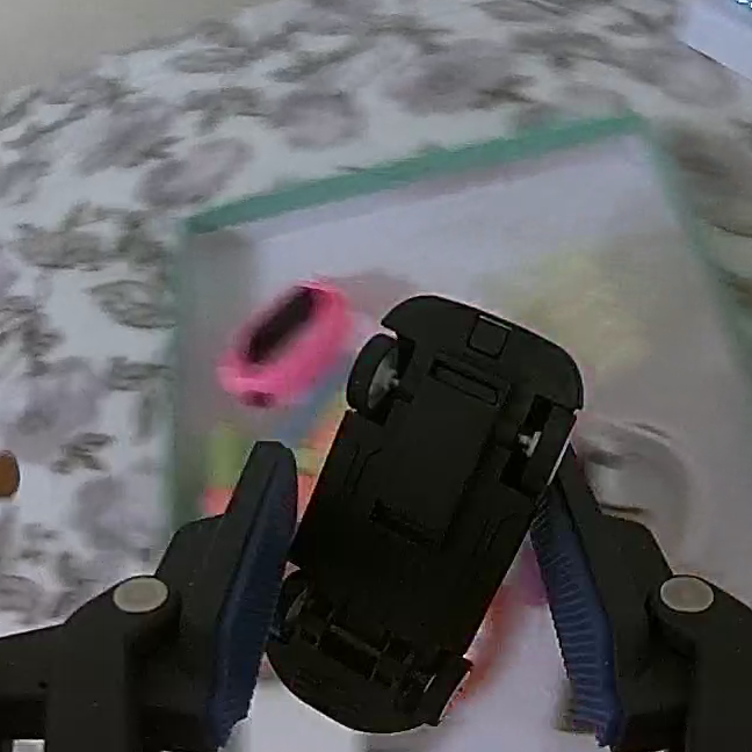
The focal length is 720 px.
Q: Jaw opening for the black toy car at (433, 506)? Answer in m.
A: It's about 0.032 m across.
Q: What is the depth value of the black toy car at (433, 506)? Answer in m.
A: That's 0.099 m.
